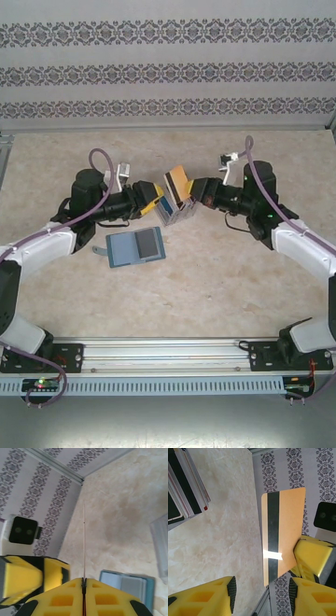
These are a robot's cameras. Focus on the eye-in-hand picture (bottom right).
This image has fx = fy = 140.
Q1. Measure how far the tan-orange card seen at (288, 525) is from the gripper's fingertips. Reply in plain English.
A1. The distance separating the tan-orange card seen at (288, 525) from the fingertips is 59 millimeters.

